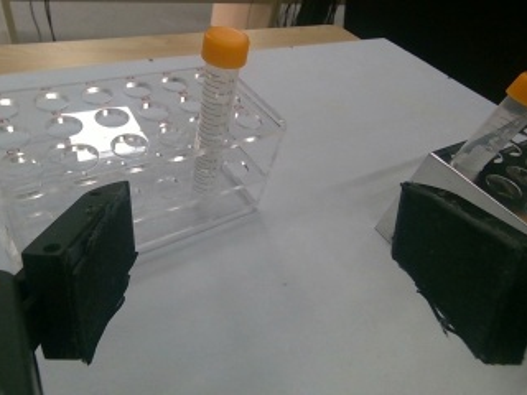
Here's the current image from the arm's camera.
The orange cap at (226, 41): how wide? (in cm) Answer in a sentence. The width of the orange cap at (226, 41) is 2.0 cm.
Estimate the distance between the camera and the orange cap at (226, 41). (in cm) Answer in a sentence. Relative to the camera, the orange cap at (226, 41) sits at a depth of 15.4 cm.
